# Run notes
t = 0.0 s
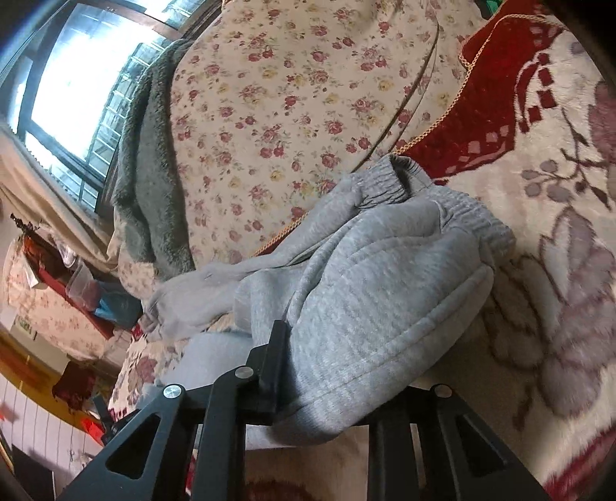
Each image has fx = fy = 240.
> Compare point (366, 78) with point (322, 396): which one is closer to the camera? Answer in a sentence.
Weighing point (366, 78) against point (322, 396) for camera distance, the nearer is point (322, 396).
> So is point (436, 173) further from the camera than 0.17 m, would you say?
Yes.
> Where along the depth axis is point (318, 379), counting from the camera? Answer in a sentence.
As far as I can tell, point (318, 379) is 0.08 m from the camera.
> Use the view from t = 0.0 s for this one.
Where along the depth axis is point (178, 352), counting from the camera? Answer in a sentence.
Point (178, 352) sits 0.60 m from the camera.
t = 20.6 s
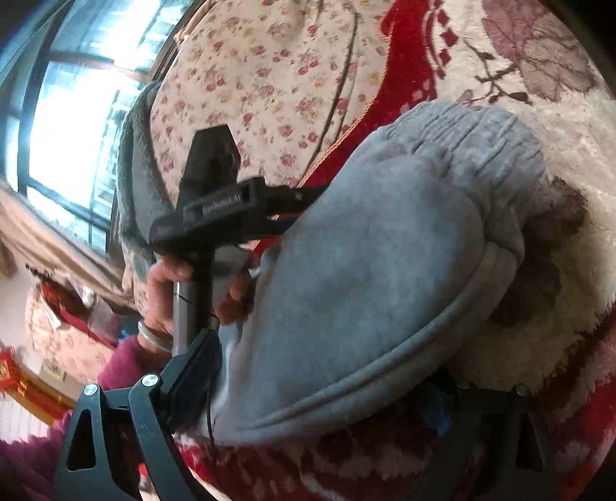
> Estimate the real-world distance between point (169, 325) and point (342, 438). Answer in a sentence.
Between point (169, 325) and point (342, 438), the distance is 0.18 m.
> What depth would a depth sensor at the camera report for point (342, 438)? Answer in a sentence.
The estimated depth of point (342, 438) from the camera is 0.11 m.
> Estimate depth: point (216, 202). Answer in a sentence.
Measured from the camera, point (216, 202) is 0.15 m away.
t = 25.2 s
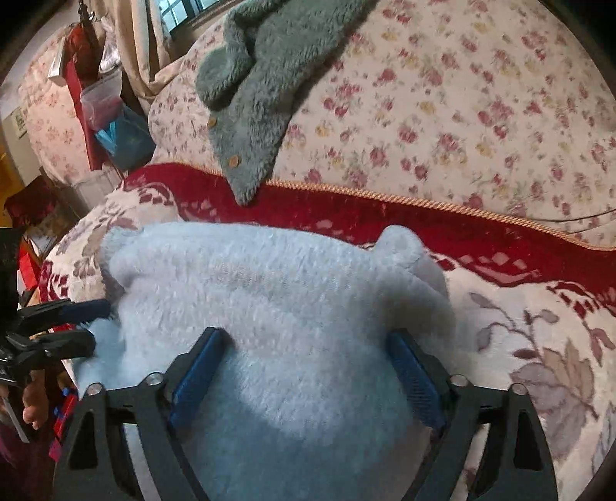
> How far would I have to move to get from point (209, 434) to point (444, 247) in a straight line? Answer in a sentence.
Taking depth into account, point (209, 434) and point (444, 247) are 0.31 m apart.
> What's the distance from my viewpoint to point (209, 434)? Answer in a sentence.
Point (209, 434) sits 0.08 m from the camera.
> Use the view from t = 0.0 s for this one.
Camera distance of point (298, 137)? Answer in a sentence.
The camera is separated from point (298, 137) by 0.38 m.
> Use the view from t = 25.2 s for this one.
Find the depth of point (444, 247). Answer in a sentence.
The estimated depth of point (444, 247) from the camera is 0.27 m.
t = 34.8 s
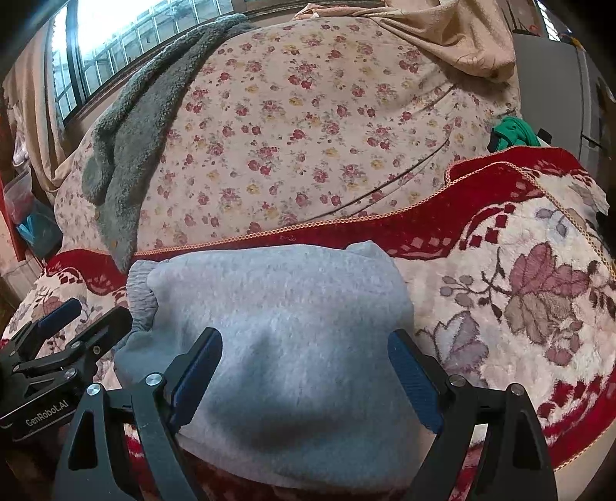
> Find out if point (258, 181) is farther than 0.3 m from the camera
Yes.
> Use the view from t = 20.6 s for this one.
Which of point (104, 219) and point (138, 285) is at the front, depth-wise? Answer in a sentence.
For point (104, 219) versus point (138, 285), closer to the camera is point (138, 285).
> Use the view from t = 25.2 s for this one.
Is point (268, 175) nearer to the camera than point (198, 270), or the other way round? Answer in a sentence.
Between point (198, 270) and point (268, 175), the one closer to the camera is point (198, 270).
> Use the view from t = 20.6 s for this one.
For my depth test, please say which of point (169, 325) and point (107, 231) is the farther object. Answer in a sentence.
Of point (169, 325) and point (107, 231), the one farther from the camera is point (107, 231).
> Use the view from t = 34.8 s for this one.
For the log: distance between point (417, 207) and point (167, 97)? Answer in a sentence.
The straight-line distance between point (417, 207) and point (167, 97) is 0.62 m.
